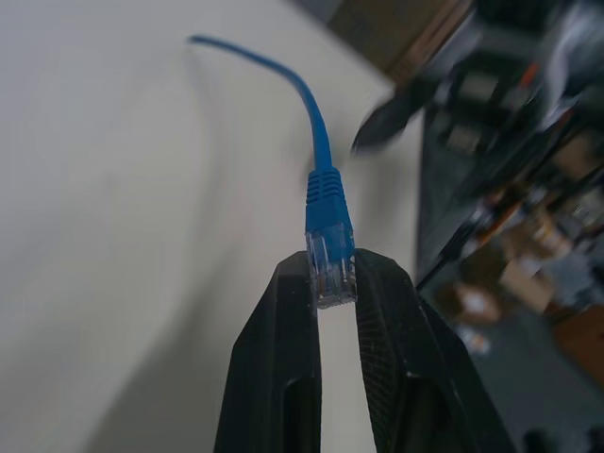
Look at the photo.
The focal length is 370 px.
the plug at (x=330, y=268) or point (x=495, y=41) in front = plug at (x=330, y=268)
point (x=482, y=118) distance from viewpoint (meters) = 0.204
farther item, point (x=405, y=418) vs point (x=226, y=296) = point (x=226, y=296)
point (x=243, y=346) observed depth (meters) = 0.066
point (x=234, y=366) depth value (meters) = 0.063
